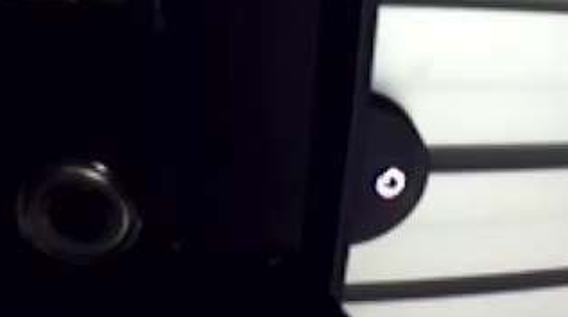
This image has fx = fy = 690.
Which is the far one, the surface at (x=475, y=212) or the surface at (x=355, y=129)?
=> the surface at (x=475, y=212)
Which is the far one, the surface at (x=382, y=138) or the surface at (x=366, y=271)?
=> the surface at (x=366, y=271)
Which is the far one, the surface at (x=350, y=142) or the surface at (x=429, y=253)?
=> the surface at (x=429, y=253)
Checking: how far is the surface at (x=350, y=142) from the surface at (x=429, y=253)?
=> around 6.6 cm
